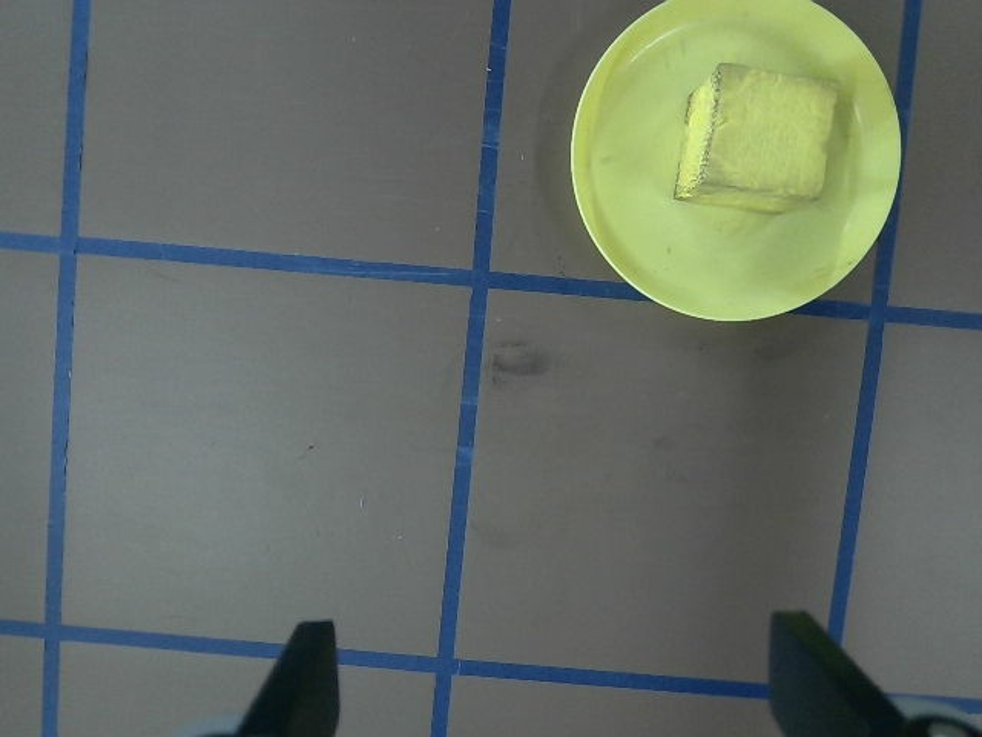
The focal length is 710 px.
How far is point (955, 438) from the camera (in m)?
0.427
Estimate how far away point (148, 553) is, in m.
0.433
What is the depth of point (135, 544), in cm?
43.3
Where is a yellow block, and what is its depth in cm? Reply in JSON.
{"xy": [760, 138], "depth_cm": 35.2}
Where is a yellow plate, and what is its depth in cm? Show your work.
Location: (645, 201)
Edge pixels: (571, 161), (901, 161)
Size in pixels = 901 - 571 = 330 px
Actual size ≈ 18.5 cm
Distance = focal length × actual size / size in pixels = 710 × 18.5 / 330 = 39.8 cm
